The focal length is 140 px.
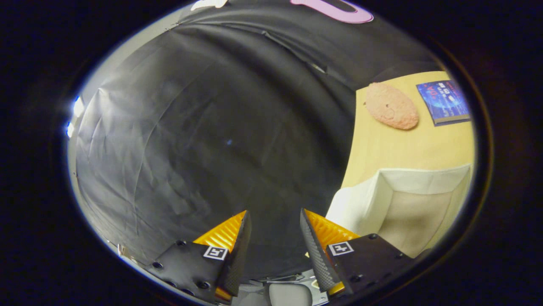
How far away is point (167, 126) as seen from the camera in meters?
0.338

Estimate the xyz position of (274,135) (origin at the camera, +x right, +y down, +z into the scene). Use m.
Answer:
(0.001, -0.088, 0.454)

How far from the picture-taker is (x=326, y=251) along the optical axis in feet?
0.213

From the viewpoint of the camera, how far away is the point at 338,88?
1.582 ft

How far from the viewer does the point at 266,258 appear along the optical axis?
43.8cm

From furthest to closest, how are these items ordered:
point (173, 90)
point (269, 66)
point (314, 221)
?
point (269, 66)
point (173, 90)
point (314, 221)

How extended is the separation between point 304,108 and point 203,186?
0.462 metres

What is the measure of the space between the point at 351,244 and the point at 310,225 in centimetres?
4.4

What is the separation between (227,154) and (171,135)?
20.3cm

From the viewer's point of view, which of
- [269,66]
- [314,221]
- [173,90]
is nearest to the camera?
[314,221]

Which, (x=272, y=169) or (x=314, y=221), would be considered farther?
(x=272, y=169)

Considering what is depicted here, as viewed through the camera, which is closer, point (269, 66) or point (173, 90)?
point (173, 90)

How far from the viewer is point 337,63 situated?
0.412 m

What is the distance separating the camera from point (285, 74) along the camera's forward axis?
16.64 inches

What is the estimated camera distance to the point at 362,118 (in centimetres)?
33.2

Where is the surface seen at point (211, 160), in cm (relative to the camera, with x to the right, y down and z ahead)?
(-19.4, 0.5, 40.0)

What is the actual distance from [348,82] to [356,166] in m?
0.459

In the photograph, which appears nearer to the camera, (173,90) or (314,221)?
(314,221)

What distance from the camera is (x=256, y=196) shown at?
0.448 meters

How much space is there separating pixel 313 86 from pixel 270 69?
0.182 m

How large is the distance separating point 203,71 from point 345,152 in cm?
64.8

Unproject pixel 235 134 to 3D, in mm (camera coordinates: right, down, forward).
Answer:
(-121, -85, 417)

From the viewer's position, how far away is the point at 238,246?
0.075m
